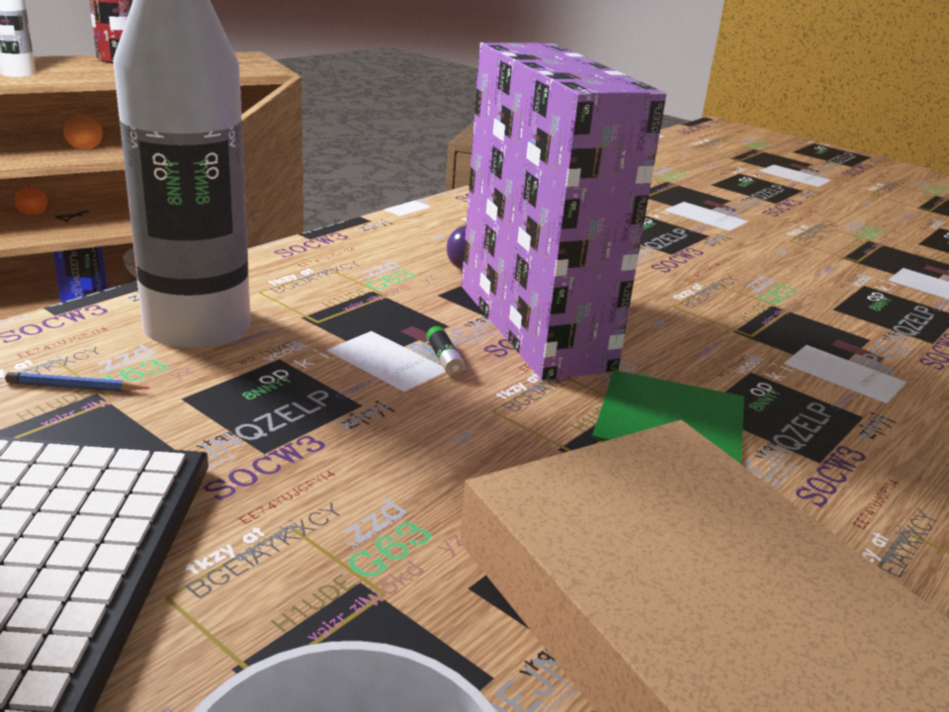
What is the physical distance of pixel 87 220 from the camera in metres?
1.898

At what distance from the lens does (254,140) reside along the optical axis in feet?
5.252

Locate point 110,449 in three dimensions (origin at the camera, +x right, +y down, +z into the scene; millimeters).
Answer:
(-197, 51, 489)

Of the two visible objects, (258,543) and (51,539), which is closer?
(51,539)

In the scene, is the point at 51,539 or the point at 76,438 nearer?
the point at 51,539

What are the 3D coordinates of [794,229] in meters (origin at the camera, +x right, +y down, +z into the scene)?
(0.336, -0.132, 0.949)

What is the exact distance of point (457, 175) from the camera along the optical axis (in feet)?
6.891

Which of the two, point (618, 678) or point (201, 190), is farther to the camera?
point (201, 190)

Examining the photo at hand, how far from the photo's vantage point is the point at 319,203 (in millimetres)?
3507

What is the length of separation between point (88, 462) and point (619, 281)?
345mm

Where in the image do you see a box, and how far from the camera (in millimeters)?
(558, 203), 572 millimeters

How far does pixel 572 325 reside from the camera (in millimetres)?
612

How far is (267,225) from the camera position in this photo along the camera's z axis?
68.40 inches

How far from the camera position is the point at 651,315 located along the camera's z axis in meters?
0.733

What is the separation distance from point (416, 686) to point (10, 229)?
1844 mm

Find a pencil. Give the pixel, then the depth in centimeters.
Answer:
(71, 382), 56.7 centimeters

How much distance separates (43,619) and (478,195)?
43.4 centimetres

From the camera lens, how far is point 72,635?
0.377 meters

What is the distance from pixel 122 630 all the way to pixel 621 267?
14.74 inches
